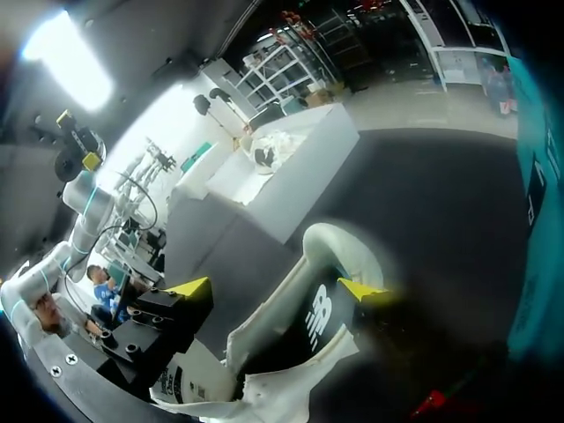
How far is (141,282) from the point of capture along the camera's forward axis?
5.707ft

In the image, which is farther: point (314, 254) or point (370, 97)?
point (370, 97)

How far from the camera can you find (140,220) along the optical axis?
9.912 ft

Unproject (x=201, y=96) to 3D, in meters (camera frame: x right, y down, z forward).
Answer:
(-1.771, -2.744, 3.520)

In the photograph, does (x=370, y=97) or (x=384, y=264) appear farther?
(x=370, y=97)

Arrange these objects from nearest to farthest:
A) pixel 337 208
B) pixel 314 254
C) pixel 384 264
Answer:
pixel 314 254 → pixel 384 264 → pixel 337 208

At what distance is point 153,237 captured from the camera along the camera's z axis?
318.1 cm

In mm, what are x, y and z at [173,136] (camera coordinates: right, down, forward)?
(-2350, -1741, 3517)

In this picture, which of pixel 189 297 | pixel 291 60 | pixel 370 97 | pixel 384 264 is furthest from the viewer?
pixel 291 60

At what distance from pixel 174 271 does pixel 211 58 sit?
5.261 meters

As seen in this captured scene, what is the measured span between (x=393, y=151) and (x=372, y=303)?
30.2cm

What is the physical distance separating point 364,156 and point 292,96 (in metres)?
3.601

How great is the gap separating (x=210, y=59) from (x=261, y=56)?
1.624 metres

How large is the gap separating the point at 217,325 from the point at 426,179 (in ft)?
1.376

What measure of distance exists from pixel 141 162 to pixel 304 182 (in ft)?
4.974

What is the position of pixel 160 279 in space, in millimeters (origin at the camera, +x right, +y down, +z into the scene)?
(-1223, 712, 1605)

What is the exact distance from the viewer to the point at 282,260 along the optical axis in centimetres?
29.4

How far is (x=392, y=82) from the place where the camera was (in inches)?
78.64

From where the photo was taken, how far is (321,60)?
2280 mm

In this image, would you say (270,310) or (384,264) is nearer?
(270,310)

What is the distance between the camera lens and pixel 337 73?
247.8cm

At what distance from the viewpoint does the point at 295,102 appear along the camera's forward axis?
3.198 m

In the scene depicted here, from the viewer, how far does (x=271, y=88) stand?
334.0cm
